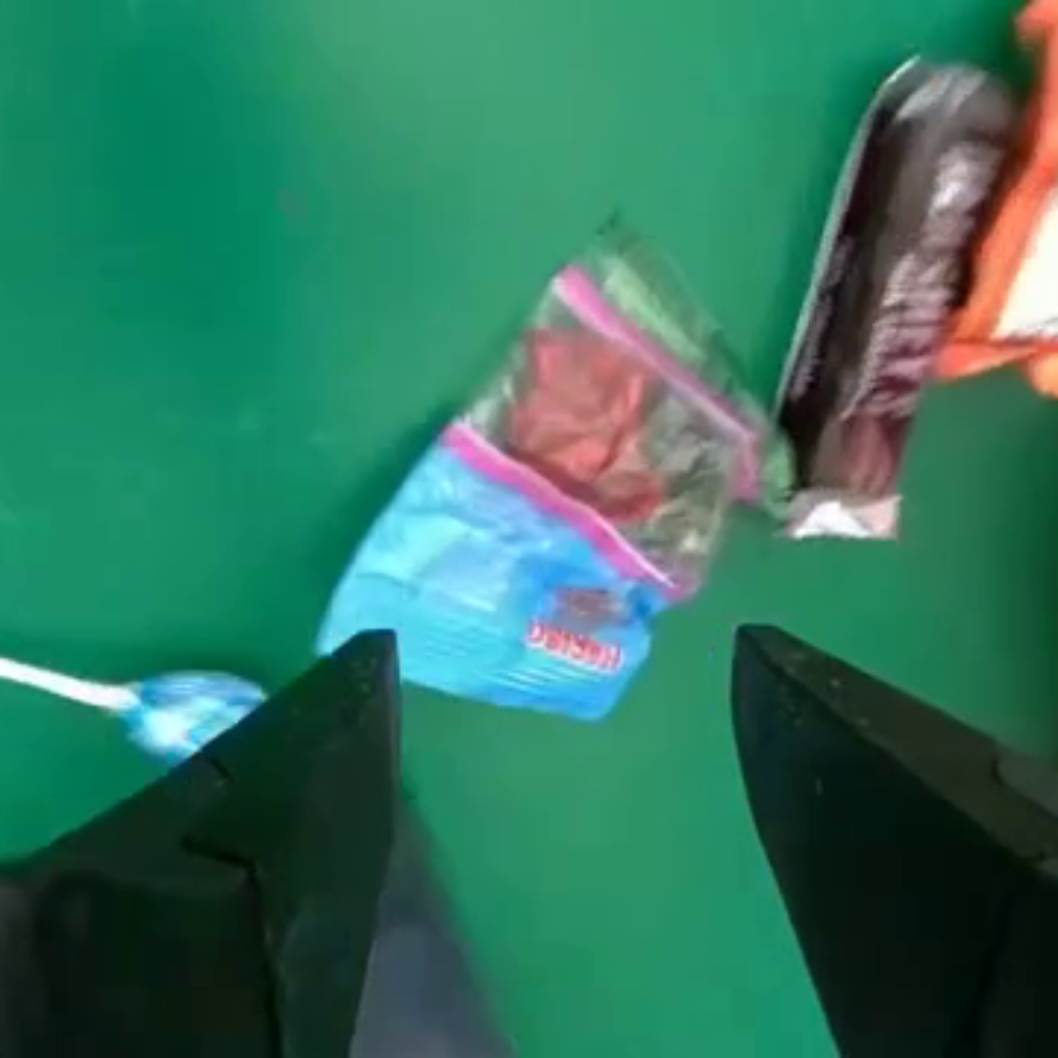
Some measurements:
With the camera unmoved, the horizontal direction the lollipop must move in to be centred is right.
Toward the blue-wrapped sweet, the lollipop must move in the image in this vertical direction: up.
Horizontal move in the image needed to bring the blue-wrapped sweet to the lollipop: left.
